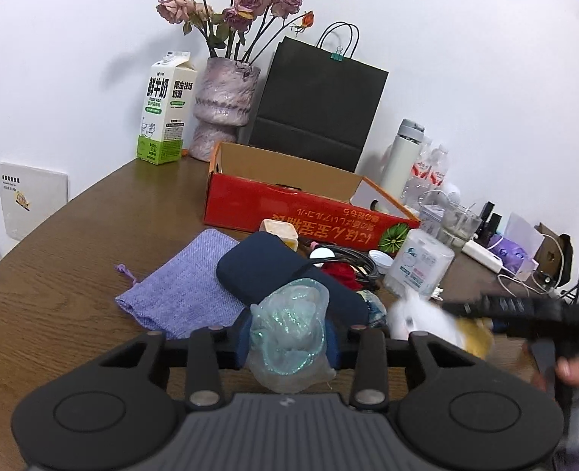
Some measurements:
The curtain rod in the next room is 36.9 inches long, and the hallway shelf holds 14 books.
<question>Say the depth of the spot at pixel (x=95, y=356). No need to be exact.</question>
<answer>149 millimetres</answer>
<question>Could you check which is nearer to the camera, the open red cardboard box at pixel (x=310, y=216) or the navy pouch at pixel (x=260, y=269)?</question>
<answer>The navy pouch</answer>
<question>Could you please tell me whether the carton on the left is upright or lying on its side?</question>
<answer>It is upright.</answer>
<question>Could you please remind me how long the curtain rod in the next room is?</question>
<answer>The curtain rod in the next room is 36.9 inches long.</answer>
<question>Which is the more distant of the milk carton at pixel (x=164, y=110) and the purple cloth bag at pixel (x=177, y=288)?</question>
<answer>The milk carton</answer>
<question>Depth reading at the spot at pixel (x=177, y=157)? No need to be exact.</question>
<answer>553 millimetres</answer>
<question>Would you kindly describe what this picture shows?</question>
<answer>A dark gripper is in front of a brown wooden table cluttered with various household items, against a pale wall.</answer>
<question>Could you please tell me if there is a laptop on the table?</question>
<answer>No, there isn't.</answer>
